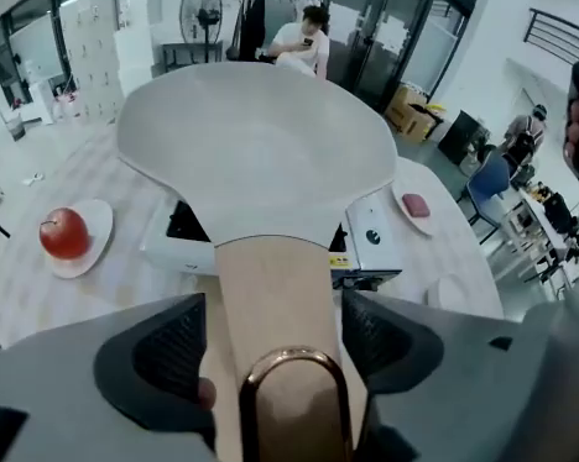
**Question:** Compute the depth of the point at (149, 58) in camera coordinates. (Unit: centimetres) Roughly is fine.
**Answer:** 133

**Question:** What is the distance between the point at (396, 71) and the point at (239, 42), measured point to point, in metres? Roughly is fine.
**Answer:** 2.78

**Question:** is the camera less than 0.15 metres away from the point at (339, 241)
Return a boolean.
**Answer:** False

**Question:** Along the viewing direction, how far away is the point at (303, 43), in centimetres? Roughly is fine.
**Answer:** 112

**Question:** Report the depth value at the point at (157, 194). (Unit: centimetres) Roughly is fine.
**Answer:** 31

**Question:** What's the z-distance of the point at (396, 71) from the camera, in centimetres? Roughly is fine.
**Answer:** 243

